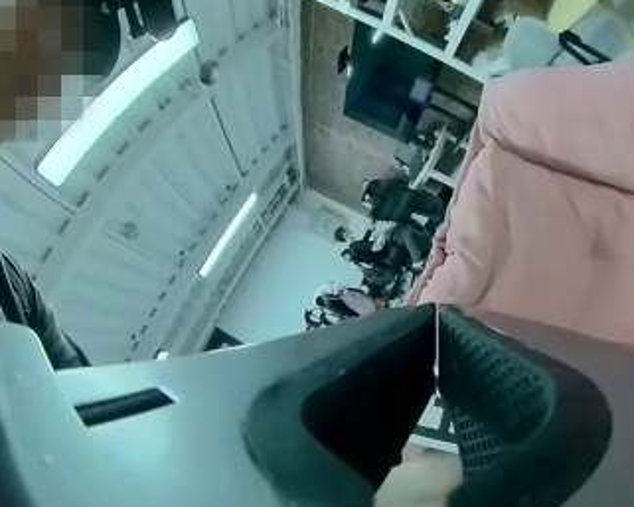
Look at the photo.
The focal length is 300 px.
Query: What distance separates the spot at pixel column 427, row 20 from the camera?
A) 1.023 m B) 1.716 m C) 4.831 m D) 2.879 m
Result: B)
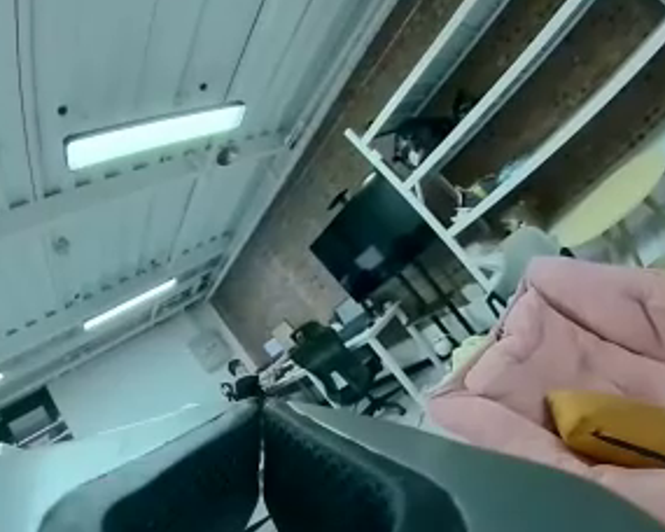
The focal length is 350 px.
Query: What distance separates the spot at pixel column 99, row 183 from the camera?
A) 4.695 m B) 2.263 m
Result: B)
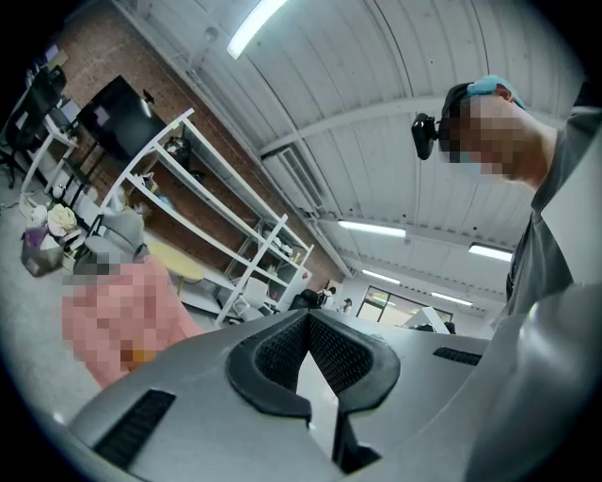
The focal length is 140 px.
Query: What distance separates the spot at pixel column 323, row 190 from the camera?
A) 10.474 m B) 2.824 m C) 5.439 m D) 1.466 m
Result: B)
